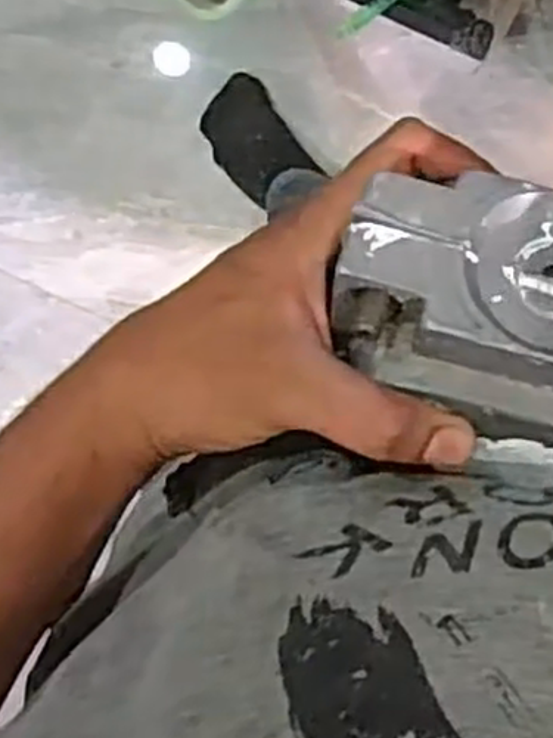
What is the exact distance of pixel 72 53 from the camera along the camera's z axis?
1.24 m

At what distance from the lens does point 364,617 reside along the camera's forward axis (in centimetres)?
25.9

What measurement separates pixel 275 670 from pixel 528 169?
40.54 inches

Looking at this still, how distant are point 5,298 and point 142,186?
0.771 feet

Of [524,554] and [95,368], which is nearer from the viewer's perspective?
[524,554]

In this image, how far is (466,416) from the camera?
30.0cm

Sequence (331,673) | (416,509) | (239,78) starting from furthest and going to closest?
1. (239,78)
2. (416,509)
3. (331,673)

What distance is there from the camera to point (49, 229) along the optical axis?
1271 millimetres

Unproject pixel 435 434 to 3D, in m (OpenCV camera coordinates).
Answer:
(0.047, 0.019, 0.300)

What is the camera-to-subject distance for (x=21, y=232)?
127.8cm

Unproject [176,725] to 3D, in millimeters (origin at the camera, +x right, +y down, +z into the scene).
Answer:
(-21, 78, 246)

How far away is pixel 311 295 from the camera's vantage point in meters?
0.32

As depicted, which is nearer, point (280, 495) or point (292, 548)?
point (292, 548)

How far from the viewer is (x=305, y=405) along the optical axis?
0.30m

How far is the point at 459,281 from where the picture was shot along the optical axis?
0.946 feet

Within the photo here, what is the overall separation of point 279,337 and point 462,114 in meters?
0.93

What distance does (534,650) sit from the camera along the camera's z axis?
0.24 metres

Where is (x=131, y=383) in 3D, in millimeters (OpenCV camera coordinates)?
(-44, 3, 336)

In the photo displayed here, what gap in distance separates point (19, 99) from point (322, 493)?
41.23 inches

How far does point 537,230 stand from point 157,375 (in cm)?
12.7

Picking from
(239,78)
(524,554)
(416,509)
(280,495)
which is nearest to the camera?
(524,554)

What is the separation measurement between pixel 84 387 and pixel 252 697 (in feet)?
0.43
